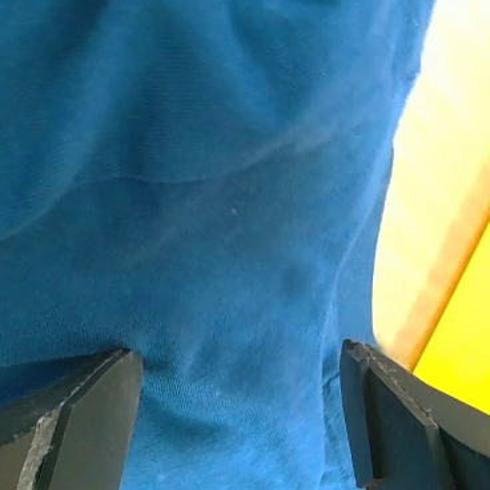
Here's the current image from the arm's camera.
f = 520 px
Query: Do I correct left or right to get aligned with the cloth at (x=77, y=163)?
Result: Left
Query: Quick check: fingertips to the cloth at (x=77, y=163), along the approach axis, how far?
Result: About 1.2cm
